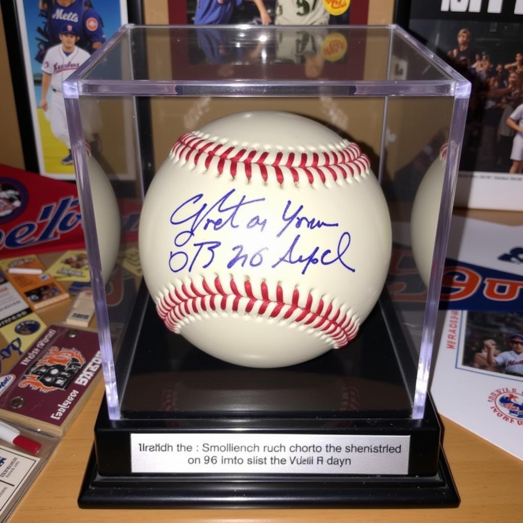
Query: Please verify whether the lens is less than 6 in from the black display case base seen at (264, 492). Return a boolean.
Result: False
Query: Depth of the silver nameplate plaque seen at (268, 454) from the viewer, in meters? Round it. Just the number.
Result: 0.27
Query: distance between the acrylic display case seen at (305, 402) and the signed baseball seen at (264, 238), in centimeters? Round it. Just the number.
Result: 6
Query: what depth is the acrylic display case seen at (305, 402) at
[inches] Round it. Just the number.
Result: 11
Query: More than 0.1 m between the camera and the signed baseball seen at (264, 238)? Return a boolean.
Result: True
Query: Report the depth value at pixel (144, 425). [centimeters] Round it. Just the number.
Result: 27
